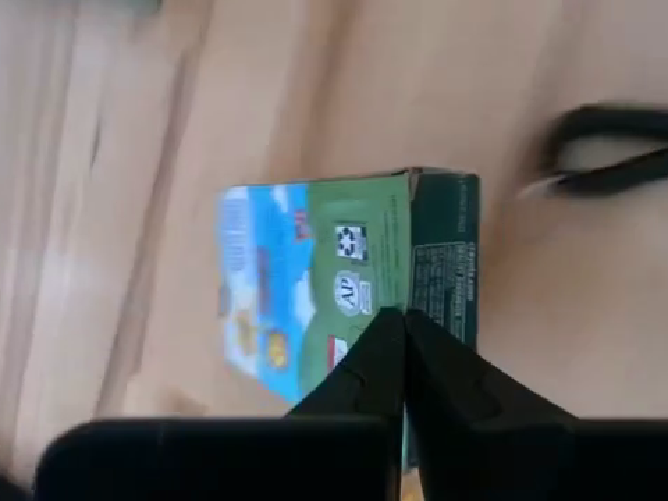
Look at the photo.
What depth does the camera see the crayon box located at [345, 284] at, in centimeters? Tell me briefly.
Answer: The camera sees the crayon box located at [345, 284] at a depth of 12.5 centimeters.
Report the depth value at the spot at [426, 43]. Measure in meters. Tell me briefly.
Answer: Measured from the camera, the spot at [426, 43] is 0.160 meters away.
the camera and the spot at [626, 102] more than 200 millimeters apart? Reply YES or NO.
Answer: NO
